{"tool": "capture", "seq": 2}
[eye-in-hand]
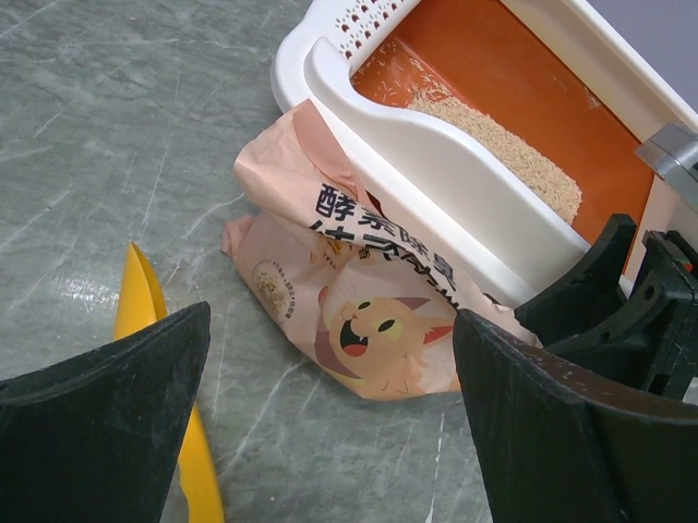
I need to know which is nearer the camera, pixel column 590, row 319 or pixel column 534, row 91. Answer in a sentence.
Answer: Of pixel column 590, row 319 and pixel column 534, row 91, the shallower in depth is pixel column 590, row 319.
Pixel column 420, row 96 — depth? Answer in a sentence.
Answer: The camera sees pixel column 420, row 96 at a depth of 49.6 cm.
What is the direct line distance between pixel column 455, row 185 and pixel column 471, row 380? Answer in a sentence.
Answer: The segment joining pixel column 455, row 185 and pixel column 471, row 380 has a length of 21.1 cm.
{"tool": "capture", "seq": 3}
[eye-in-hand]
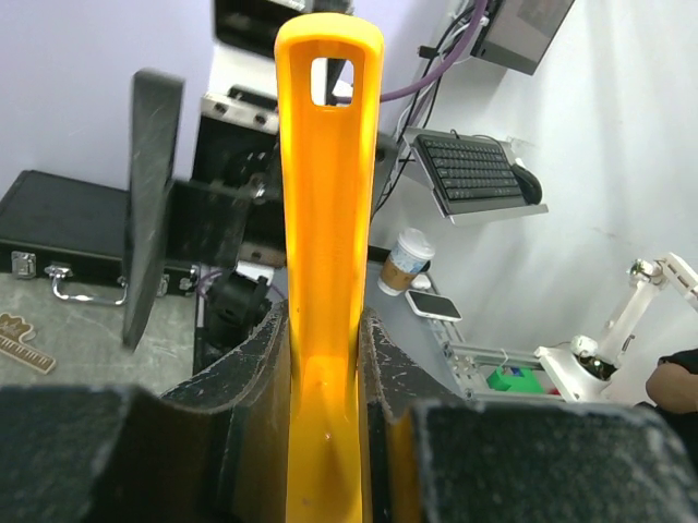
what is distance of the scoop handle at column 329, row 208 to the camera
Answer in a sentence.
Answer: The camera is separated from the scoop handle at column 329, row 208 by 10.8 cm.
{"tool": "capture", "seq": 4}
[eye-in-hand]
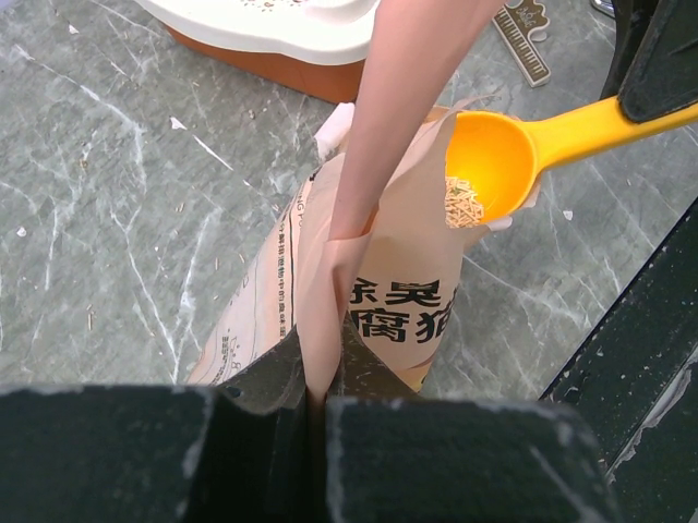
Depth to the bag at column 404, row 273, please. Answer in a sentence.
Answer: Along the camera's viewing axis, the bag at column 404, row 273 is 15.3 cm out.
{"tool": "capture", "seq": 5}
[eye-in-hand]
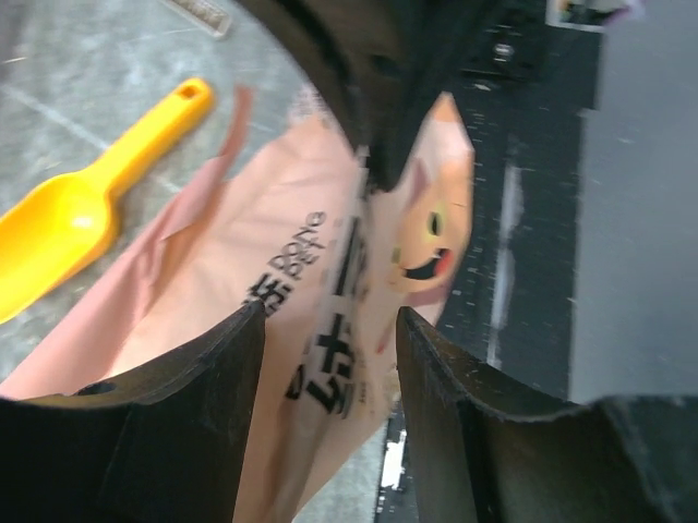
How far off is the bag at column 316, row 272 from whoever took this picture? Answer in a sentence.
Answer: Measured from the camera, the bag at column 316, row 272 is 16.2 cm away.
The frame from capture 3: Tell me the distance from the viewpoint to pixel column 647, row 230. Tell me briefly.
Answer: The scene depth at pixel column 647, row 230 is 131.0 cm.
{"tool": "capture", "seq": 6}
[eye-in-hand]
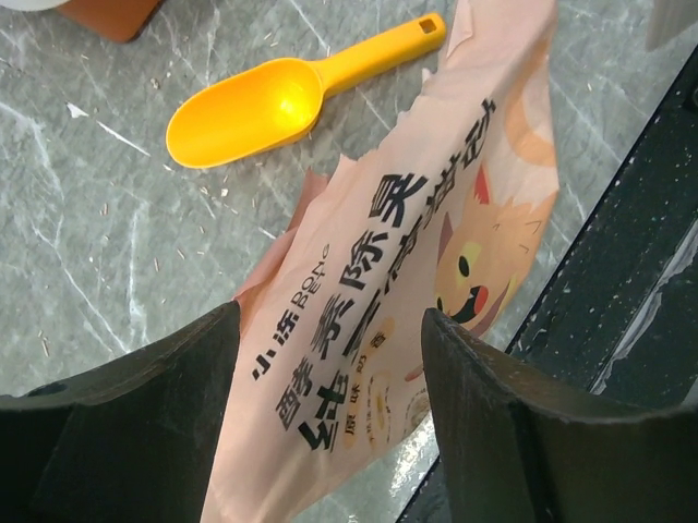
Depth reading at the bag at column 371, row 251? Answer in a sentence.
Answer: The camera sees the bag at column 371, row 251 at a depth of 15.8 cm.
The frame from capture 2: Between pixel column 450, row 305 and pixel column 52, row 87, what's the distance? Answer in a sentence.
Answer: The actual distance between pixel column 450, row 305 and pixel column 52, row 87 is close to 36.8 cm.
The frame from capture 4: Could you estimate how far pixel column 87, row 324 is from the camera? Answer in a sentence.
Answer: Pixel column 87, row 324 appears at a camera distance of 36.5 cm.
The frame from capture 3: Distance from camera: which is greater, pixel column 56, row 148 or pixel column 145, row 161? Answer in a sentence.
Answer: Of pixel column 56, row 148 and pixel column 145, row 161, the camera is farther from pixel column 56, row 148.
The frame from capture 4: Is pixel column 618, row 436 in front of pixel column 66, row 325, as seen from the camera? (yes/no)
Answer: Yes
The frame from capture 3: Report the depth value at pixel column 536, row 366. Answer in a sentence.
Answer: The camera sees pixel column 536, row 366 at a depth of 97.0 cm.
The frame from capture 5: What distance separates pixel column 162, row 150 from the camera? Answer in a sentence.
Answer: Pixel column 162, row 150 has a depth from the camera of 32.3 cm.
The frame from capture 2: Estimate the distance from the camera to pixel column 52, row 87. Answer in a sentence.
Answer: The camera sees pixel column 52, row 87 at a depth of 35.3 cm.
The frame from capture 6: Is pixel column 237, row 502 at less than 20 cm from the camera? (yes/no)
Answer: Yes
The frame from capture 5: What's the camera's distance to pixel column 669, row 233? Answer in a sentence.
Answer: Pixel column 669, row 233 lies at roughly 30.3 cm from the camera.
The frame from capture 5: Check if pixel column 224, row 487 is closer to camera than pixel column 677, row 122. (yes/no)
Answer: Yes
